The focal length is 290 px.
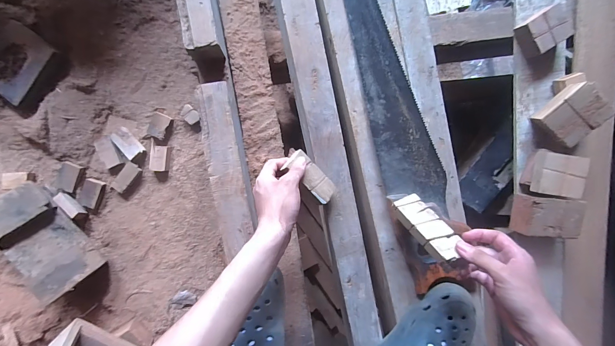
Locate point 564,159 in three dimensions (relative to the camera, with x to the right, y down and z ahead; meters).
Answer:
(0.528, -0.028, 0.600)

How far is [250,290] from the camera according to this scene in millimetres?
316

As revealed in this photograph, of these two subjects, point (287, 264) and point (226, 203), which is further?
point (287, 264)

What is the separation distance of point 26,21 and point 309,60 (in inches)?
33.48

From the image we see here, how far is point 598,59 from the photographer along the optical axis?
25.30 inches

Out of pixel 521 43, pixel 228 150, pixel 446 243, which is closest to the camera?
pixel 446 243

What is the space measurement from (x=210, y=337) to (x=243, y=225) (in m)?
0.20

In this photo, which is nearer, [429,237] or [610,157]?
[429,237]

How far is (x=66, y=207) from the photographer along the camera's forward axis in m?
0.79

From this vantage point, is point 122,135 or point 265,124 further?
point 122,135

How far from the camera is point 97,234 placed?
2.723 feet

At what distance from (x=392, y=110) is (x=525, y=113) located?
390 mm

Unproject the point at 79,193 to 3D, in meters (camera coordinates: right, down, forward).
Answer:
(-0.639, 0.057, 0.819)

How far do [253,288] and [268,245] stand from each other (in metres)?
0.05

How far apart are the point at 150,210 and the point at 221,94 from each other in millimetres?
567

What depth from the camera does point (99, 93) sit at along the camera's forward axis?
2.649ft

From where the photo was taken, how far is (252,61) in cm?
52.9

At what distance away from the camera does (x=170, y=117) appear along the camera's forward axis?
0.82 metres

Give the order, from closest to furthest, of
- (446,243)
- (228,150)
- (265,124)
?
(446,243)
(228,150)
(265,124)

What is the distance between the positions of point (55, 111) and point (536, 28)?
3.814 ft

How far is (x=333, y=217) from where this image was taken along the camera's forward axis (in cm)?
47.5

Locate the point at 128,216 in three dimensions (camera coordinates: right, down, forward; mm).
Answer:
(-518, 127, 848)

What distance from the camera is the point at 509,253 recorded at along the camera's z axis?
0.35 metres
